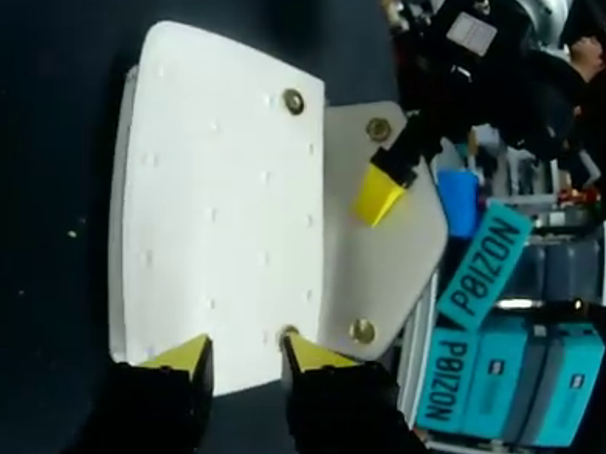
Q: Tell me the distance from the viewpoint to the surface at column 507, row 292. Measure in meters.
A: I'd estimate 1.062 meters.
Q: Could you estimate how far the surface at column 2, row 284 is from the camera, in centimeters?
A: About 11.4 centimeters.
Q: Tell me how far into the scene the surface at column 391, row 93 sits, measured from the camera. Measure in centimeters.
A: Depth: 58.8 centimeters.
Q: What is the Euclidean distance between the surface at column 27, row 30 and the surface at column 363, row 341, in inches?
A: About 11.8 inches.
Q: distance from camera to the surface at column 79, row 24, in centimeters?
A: Somewhere near 14.1 centimeters.
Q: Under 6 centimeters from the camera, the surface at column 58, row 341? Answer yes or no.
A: no
